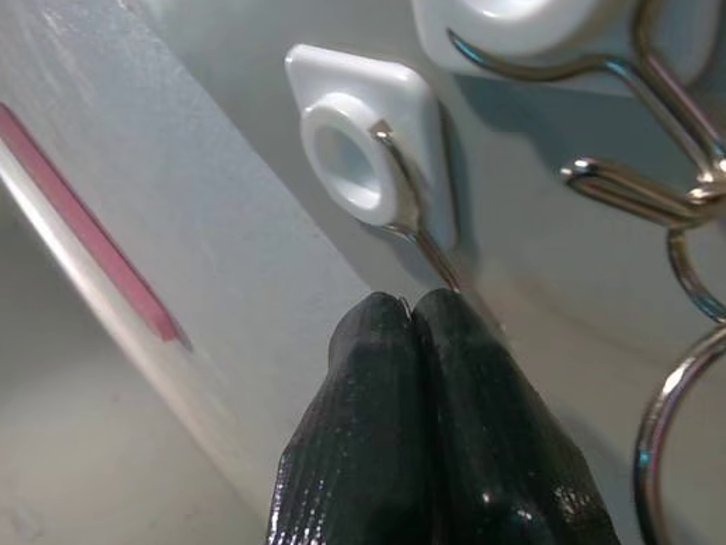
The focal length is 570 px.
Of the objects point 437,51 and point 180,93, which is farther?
point 180,93

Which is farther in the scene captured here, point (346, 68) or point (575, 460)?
point (346, 68)

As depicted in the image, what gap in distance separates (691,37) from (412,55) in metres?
0.05

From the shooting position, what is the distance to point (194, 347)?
20.78 inches

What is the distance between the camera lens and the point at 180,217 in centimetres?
29.5

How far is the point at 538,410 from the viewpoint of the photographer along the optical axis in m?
0.07

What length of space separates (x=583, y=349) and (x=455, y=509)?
0.202ft

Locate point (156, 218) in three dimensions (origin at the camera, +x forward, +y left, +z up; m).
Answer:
(0.335, 0.120, 0.031)

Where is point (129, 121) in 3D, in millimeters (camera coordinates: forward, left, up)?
(269, 108, 70)

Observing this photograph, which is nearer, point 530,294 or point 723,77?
point 723,77

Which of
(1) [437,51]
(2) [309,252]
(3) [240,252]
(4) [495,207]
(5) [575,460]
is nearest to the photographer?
(5) [575,460]

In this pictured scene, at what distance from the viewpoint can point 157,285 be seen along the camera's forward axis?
477 millimetres

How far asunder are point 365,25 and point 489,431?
7.9cm

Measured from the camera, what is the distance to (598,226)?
0.09 meters

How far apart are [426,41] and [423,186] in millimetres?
30

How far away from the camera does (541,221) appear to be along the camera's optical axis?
0.10m

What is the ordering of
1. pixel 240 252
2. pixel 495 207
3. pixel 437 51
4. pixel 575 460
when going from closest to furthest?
pixel 575 460 → pixel 437 51 → pixel 495 207 → pixel 240 252

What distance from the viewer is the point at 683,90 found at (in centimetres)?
6.6

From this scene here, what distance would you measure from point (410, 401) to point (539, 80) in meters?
0.04

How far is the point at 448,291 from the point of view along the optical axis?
0.10 m

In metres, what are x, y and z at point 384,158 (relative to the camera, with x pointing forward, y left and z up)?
(0.108, -0.004, 0.021)

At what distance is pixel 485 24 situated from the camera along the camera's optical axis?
0.243 ft

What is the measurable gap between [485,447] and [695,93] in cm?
4.7
